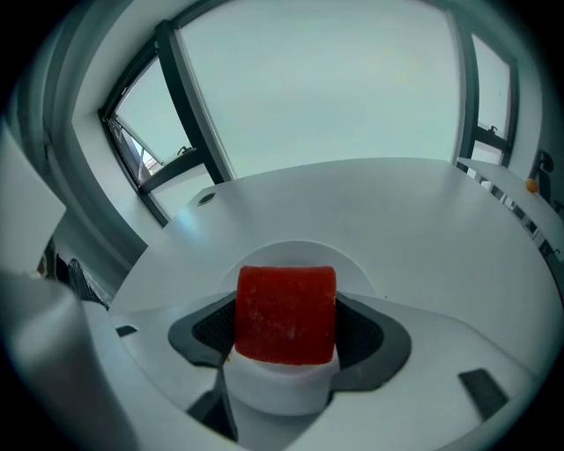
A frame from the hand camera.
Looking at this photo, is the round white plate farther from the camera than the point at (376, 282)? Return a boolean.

True

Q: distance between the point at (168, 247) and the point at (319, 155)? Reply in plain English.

~28.4 in

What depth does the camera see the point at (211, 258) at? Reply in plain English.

Close to 6.9 in.

